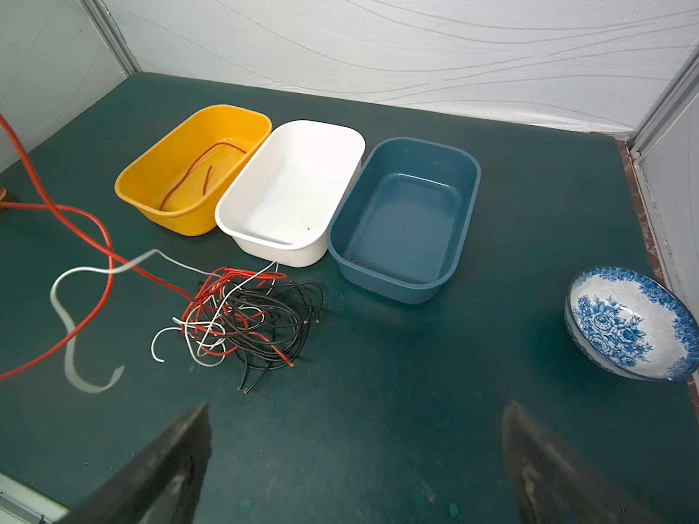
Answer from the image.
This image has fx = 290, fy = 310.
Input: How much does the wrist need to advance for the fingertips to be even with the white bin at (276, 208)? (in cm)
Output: 40
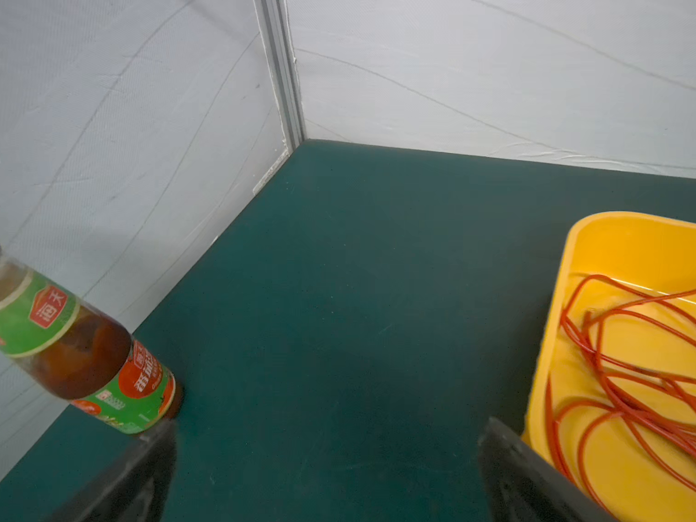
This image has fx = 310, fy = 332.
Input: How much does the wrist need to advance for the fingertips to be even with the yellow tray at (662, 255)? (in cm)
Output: 17
